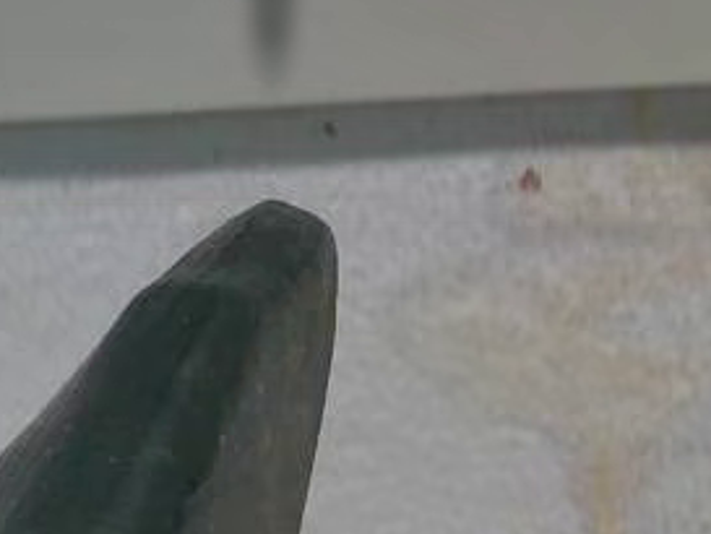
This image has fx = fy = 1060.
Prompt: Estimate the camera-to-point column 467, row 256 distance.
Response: 0.169 m

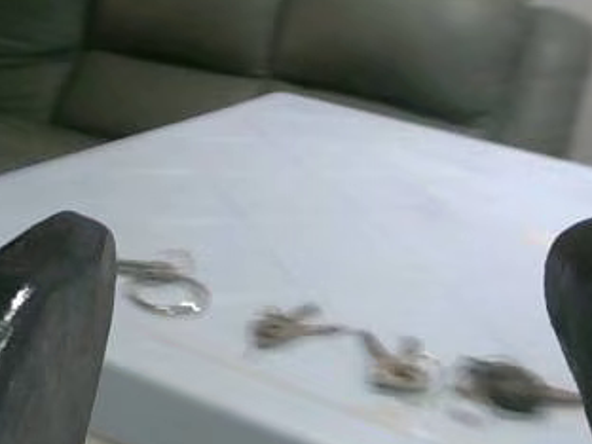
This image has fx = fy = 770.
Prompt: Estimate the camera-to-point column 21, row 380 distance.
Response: 0.067 m

